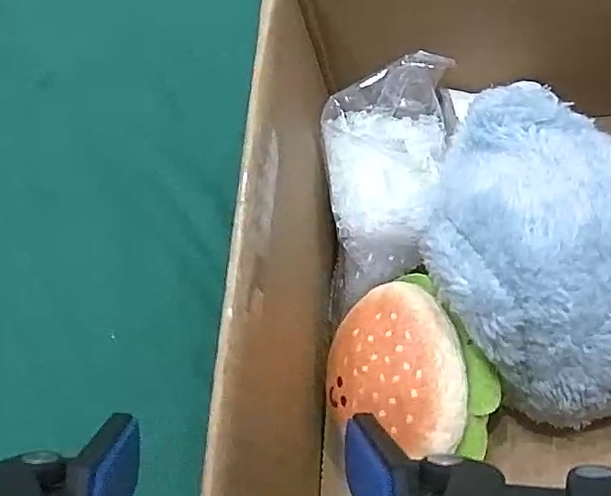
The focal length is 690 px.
1. The spot at (394, 253) — depth? Round it.
20 centimetres.
2. Estimate the distance that separates the spot at (339, 165) and the spot at (394, 253). Round it.
3 centimetres.
3. camera to the spot at (339, 165) distance pls
Round it.
21 centimetres.
4. If I drew a straight line from the spot at (433, 489) to the spot at (573, 219), how long would it be? Round it.
9 centimetres.
5. What's the straight distance from the spot at (183, 199) over to the spot at (430, 103)? Round it.
14 centimetres.
6. Which is the more faraway one, the spot at (433, 489) or the spot at (430, 103)?
The spot at (430, 103).
7. The spot at (375, 9) or the spot at (183, 199), which one's closer?
The spot at (375, 9).
